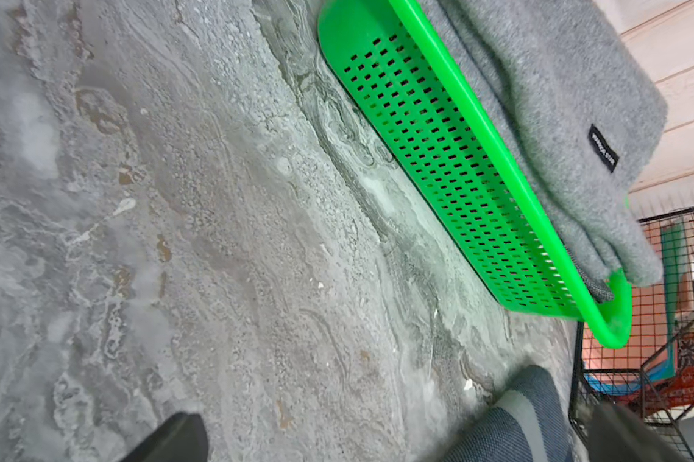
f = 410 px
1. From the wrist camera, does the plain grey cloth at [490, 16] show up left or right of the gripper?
right
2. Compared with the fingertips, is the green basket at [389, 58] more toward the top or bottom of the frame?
top
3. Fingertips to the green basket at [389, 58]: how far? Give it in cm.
20.2 cm
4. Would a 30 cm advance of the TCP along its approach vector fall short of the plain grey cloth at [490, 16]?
no
